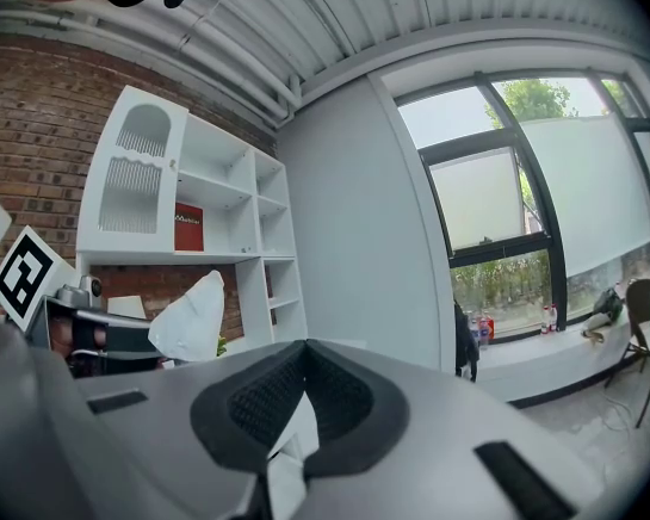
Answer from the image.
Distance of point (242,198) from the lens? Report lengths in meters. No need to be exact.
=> 0.9 m
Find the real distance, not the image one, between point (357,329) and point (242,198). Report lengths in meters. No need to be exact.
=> 1.1 m
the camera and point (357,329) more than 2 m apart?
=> no
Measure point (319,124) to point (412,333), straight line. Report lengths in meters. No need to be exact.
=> 1.9 m
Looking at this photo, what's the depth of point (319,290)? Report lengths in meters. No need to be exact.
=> 1.4 m
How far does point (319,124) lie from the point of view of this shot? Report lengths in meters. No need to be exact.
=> 1.4 m
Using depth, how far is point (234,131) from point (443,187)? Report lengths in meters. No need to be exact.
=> 1.8 m
